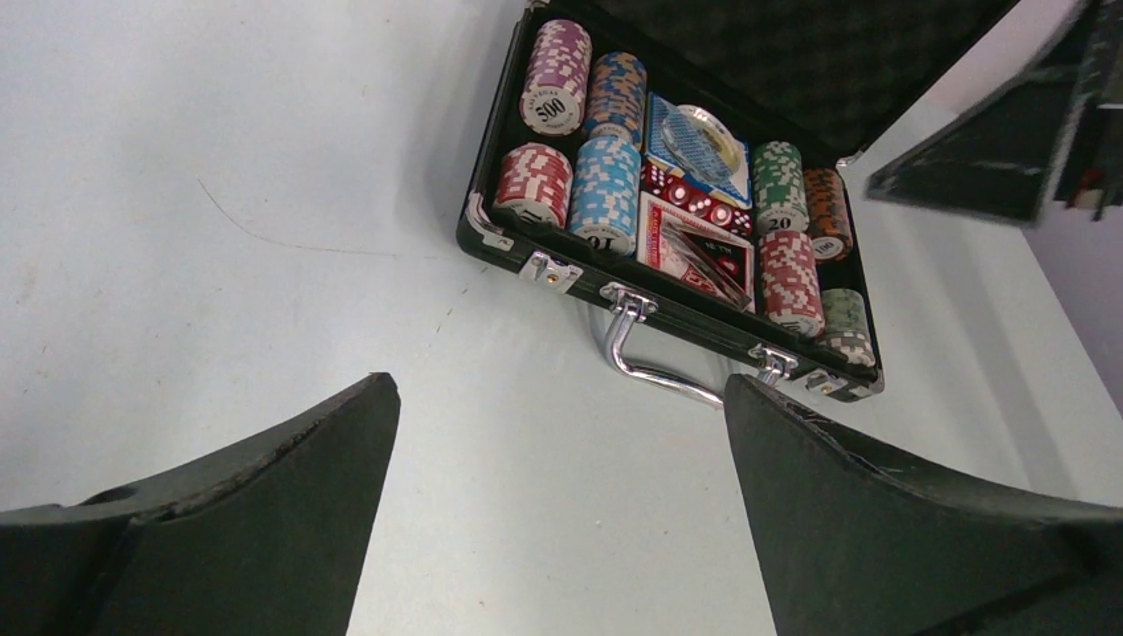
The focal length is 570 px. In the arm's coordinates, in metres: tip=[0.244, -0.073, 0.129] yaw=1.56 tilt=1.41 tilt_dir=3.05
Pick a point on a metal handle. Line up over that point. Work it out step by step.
Metal handle: pixel (645, 372)
Spot straight below the gripper: (430, 485)
Error right in the picture ≈ 0.114 m
Error up in the picture ≈ 0.073 m
Picture right, in the arm's axes = (cos(yaw), sin(yaw)) = (cos(1.56), sin(1.56)) = (0.011, 1.000)
Picture up, in the arm's axes = (-sin(yaw), cos(yaw)) = (-1.000, 0.011)
Move = error right · picture right + error up · picture up = 0.114 · (0.011, 1.000) + 0.073 · (-1.000, 0.011) = (-0.072, 0.115) m
Goal = tip + move = (0.244, -0.073) + (-0.072, 0.115) = (0.172, 0.042) m
Length of the move = √((-0.072)² + 0.115²) = 0.136 m
Lined up before the move (within 0.02 m)? 0.136 ≥ 0.02, so no
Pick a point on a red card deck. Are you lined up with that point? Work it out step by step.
Red card deck: pixel (653, 240)
Spot straight below the gripper: (430, 485)
Error right in the picture ≈ 0.113 m
Error up in the picture ≈ 0.152 m
Picture right, in the arm's axes = (cos(yaw), sin(yaw)) = (cos(1.56), sin(1.56)) = (0.011, 1.000)
Picture up, in the arm's axes = (-sin(yaw), cos(yaw)) = (-1.000, 0.011)
Move = error right · picture right + error up · picture up = 0.113 · (0.011, 1.000) + 0.152 · (-1.000, 0.011) = (-0.151, 0.115) m
Goal = tip + move = (0.244, -0.073) + (-0.151, 0.115) = (0.093, 0.042) m
Length of the move = √((-0.151)² + 0.115²) = 0.190 m
Lined up (within 0.02 m)? 0.190 ≥ 0.02, so no
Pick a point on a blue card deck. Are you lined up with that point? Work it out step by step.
Blue card deck: pixel (657, 129)
Spot straight below the gripper: (430, 485)
Error right in the picture ≈ 0.122 m
Error up in the picture ≈ 0.247 m
Picture right, in the arm's axes = (cos(yaw), sin(yaw)) = (cos(1.56), sin(1.56)) = (0.011, 1.000)
Picture up, in the arm's axes = (-sin(yaw), cos(yaw)) = (-1.000, 0.011)
Move = error right · picture right + error up · picture up = 0.122 · (0.011, 1.000) + 0.247 · (-1.000, 0.011) = (-0.246, 0.125) m
Goal = tip + move = (0.244, -0.073) + (-0.246, 0.125) = (-0.002, 0.052) m
Length of the move = √((-0.246)² + 0.125²) = 0.276 m
Lined up (within 0.02 m)? 0.276 ≥ 0.02, so no
